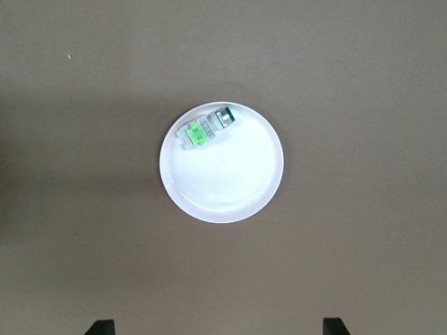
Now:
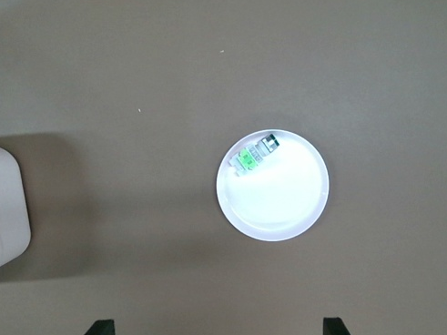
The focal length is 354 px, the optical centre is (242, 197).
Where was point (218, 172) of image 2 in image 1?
[162, 144]
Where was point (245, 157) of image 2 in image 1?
[195, 130]
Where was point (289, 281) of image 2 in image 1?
[230, 263]
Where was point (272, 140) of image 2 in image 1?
[227, 115]
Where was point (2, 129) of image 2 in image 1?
out of view
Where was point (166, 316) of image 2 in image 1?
[96, 291]
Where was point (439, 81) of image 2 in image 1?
[411, 70]
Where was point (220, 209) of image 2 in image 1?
[163, 186]
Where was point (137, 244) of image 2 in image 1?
[64, 215]
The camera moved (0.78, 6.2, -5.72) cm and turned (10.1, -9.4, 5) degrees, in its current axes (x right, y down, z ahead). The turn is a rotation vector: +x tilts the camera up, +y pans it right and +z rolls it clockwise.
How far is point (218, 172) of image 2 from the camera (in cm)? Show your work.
Match in image 1: (162, 144)
Lens distortion: small
With the camera's turn undone = (162, 144) rotated by (-10.1, 9.4, -5) degrees = (220, 212)
Disparity in y = 212 - 172 = 40 px
Pixels from centre = 212 - 197 = 15 px
Depth = (focal length × move down - pixels from centre × move ahead) / disparity = (354 × 6.2 - 15 × (-5.72)) / 40 = (2194.8 - (-85.8)) / 40 = 2280.6 / 40 = 57.0 cm
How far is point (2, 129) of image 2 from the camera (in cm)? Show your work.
Match in image 1: out of view, so can't triangulate
Depth by eye ≈ 59.9 cm
